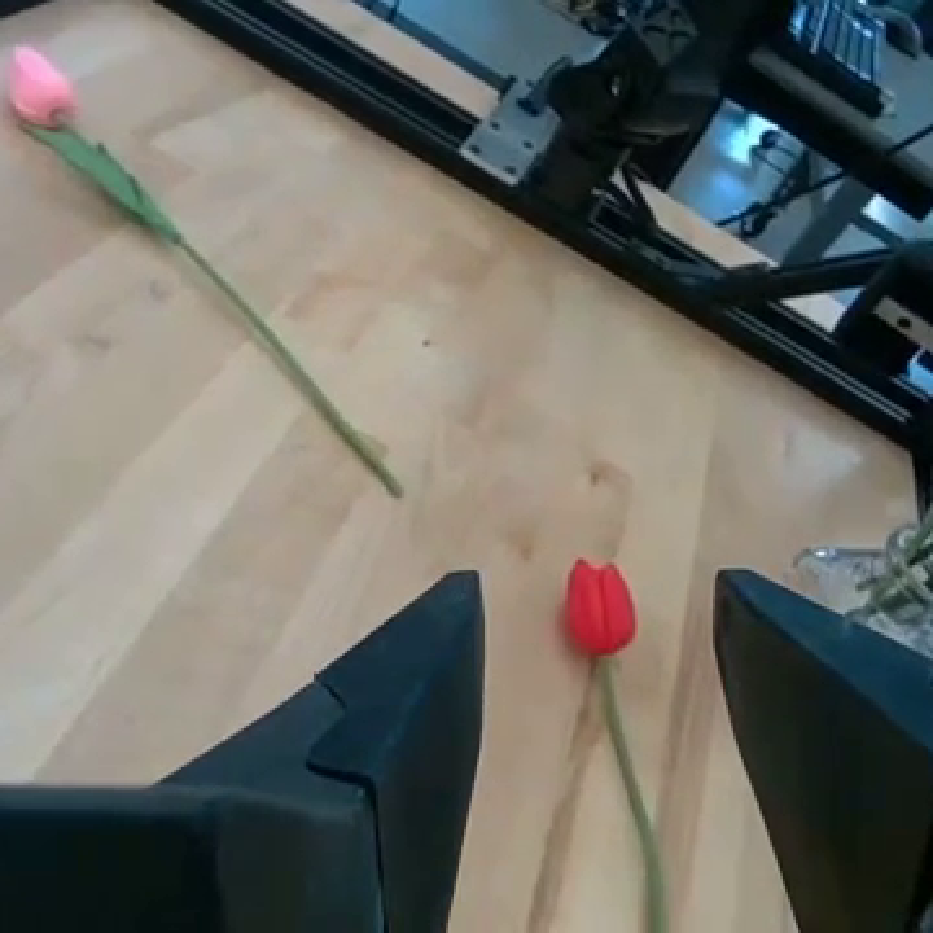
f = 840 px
1. I'm trying to tell which is farther from the camera, the red tulip at pixel (597, 610) or the pink tulip at pixel (42, 84). Answer in JSON.
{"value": "pink tulip"}
2. Ignore everything else; how wide is the red tulip at pixel (597, 610) (centimetres)? Answer in JSON.
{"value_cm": 3.3}
3. How far is the pink tulip at pixel (42, 84) from the red tulip at pixel (597, 610) (centimetres)? Answer in JSON.
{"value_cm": 42.7}
